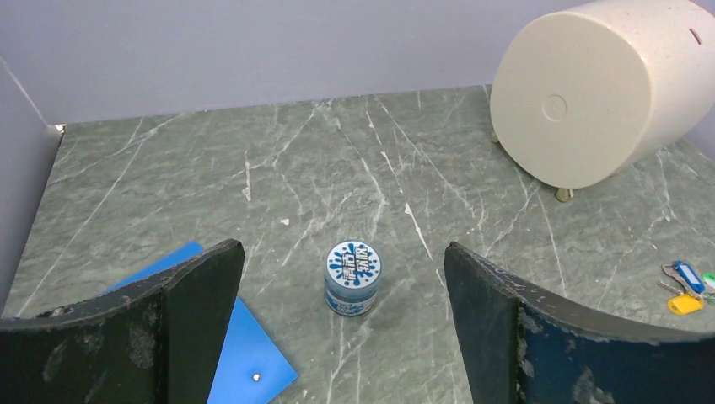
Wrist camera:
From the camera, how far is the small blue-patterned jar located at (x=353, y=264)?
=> 39.4cm
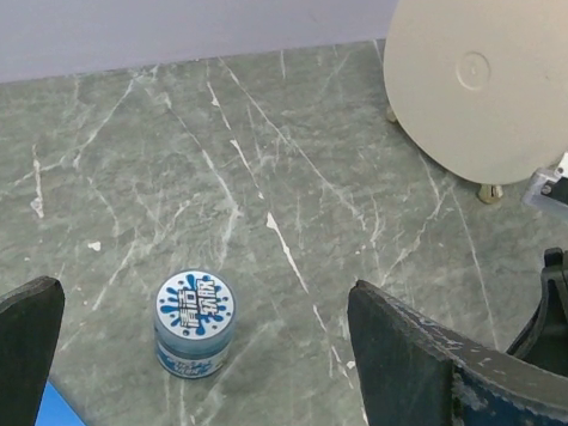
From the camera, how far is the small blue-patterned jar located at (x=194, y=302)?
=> 39.0cm
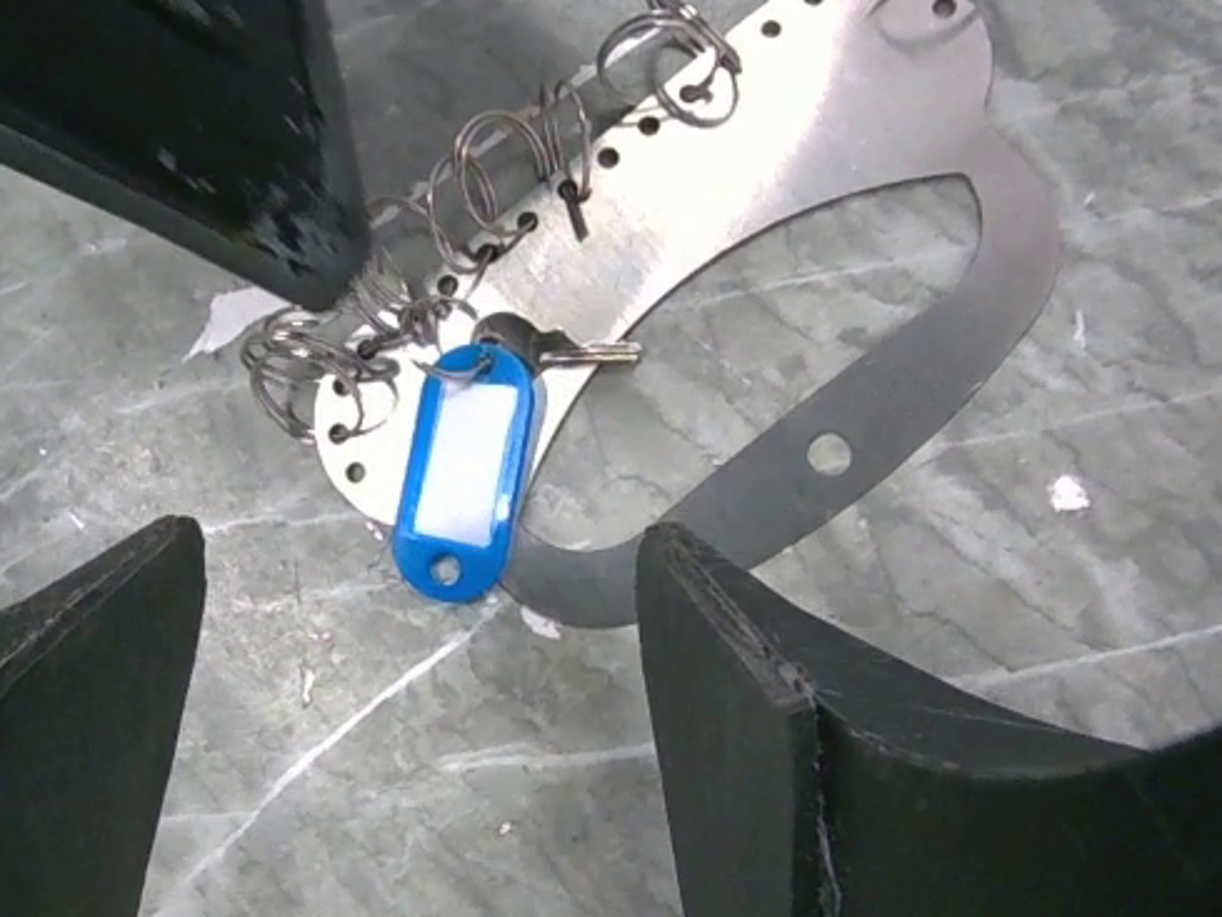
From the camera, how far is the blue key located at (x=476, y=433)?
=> 20.4cm
